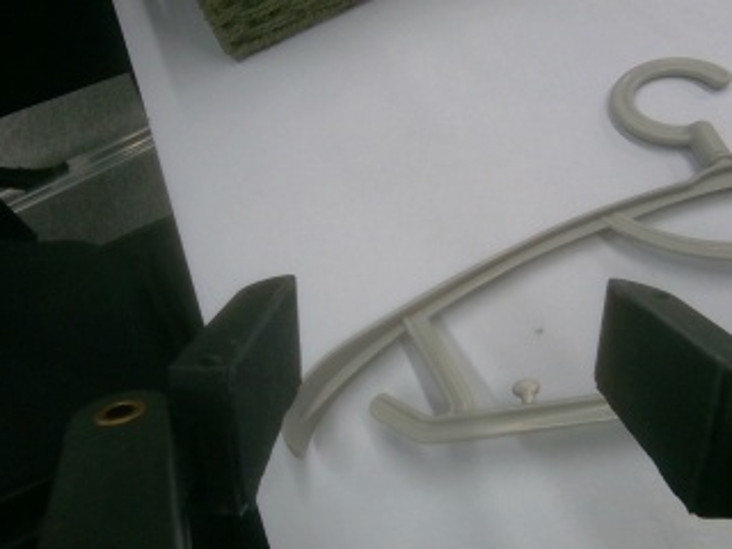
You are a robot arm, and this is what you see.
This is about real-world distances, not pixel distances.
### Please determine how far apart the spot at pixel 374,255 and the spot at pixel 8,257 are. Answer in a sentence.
The spot at pixel 8,257 lies at a distance from the spot at pixel 374,255 of about 26.1 cm.

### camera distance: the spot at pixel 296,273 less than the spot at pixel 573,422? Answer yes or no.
No.

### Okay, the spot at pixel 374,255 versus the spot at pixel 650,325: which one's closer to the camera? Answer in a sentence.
Comparing the spot at pixel 374,255 with the spot at pixel 650,325, the nearer to the camera is the spot at pixel 650,325.

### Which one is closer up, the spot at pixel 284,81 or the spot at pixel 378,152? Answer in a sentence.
For the spot at pixel 284,81 versus the spot at pixel 378,152, closer to the camera is the spot at pixel 378,152.

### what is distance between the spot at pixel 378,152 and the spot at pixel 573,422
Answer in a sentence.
As the crow flies, the spot at pixel 378,152 to the spot at pixel 573,422 is 17.8 cm.

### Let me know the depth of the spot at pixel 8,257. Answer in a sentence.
From the lens, the spot at pixel 8,257 is about 34.9 cm away.

